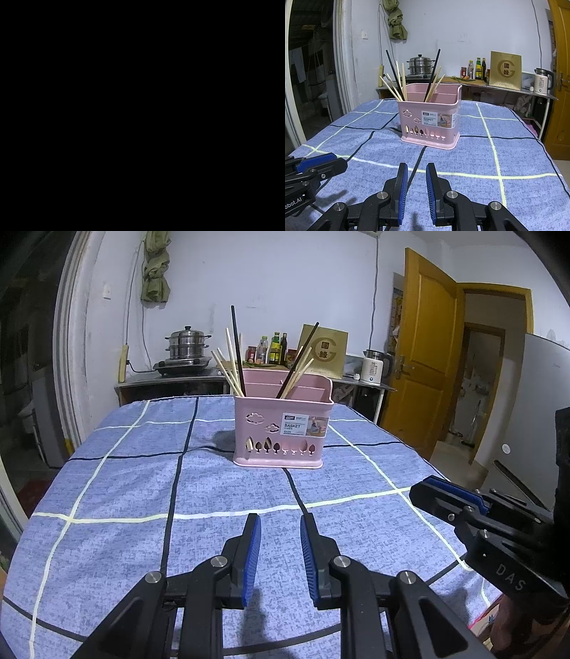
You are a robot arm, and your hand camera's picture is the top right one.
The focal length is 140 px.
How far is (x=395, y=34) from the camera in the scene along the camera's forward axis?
157.1 centimetres

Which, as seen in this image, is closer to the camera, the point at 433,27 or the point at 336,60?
the point at 336,60

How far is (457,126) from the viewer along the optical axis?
36.0cm

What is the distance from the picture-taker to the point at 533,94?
99.0 centimetres

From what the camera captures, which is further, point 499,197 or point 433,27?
point 433,27

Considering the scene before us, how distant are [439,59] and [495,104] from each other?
2.730ft

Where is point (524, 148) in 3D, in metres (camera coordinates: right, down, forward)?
(0.257, 0.076, 0.306)

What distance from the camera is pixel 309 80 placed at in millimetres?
2304

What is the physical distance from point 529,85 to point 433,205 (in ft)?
5.21

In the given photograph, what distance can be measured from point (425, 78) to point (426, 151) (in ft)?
3.61

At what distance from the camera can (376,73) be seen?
1.40 meters

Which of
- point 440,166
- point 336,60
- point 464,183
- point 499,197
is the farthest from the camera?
point 336,60

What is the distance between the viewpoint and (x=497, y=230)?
0.04 metres

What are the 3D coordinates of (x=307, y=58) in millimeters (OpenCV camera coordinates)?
(-2407, -1302, 1993)

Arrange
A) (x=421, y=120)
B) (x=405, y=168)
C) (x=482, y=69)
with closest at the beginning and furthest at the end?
(x=405, y=168)
(x=421, y=120)
(x=482, y=69)

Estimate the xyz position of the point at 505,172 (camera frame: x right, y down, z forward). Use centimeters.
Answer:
(15.8, 10.9, 23.8)

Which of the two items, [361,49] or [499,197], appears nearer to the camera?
[499,197]

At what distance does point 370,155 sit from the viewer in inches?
12.15

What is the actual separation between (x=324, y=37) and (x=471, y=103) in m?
3.00

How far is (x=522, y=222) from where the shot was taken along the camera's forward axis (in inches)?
5.11

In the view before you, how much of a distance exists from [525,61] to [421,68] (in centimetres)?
123.4

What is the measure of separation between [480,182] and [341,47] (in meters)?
1.43

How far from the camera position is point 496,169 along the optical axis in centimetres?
25.1
